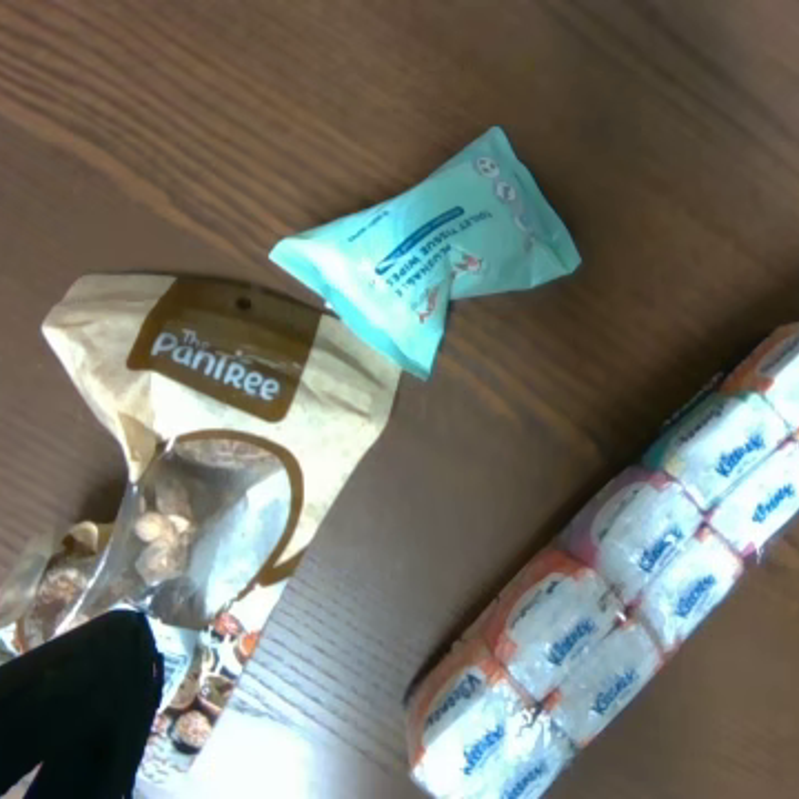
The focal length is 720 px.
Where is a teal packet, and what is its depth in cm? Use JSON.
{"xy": [462, 240], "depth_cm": 32.6}
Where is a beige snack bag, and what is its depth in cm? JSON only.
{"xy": [236, 389], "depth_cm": 31.0}
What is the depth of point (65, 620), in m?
0.280
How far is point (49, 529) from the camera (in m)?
0.335
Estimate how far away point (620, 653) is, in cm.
30.3
